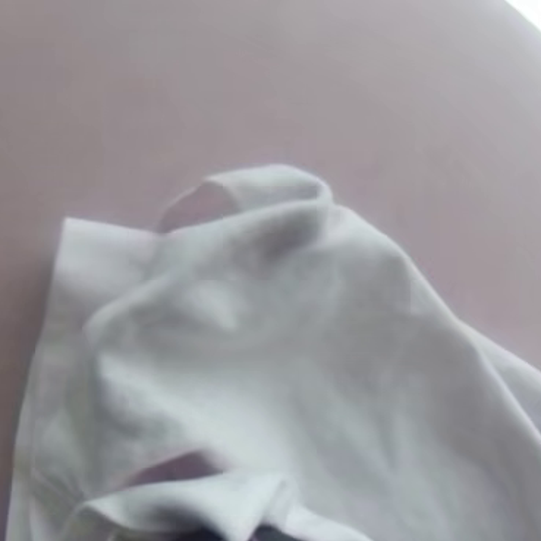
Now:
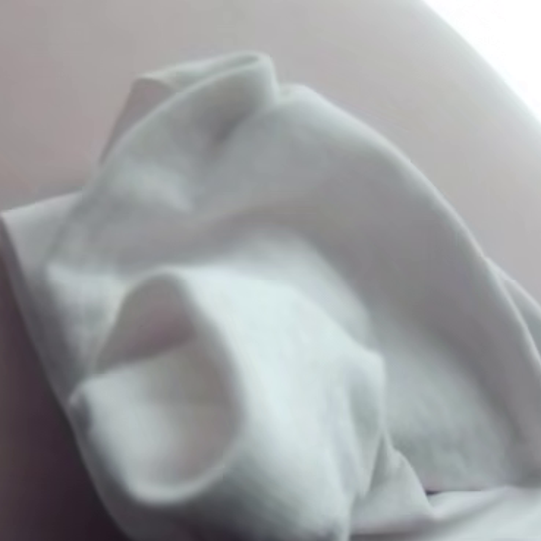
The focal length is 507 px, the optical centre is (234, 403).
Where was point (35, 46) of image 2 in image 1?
[57, 124]
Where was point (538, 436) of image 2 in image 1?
[538, 508]
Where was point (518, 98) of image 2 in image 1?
out of view
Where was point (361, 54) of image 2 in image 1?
[412, 89]
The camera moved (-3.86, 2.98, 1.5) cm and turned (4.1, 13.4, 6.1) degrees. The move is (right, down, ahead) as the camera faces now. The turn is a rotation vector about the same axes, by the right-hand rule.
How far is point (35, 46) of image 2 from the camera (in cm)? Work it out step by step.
In image 1: (57, 124)
Lens distortion: too large to triangulate
Estimated depth ≈ 10.8 cm
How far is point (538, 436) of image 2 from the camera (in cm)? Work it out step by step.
In image 1: (538, 508)
Lens distortion: too large to triangulate
Estimated depth ≈ 17.1 cm
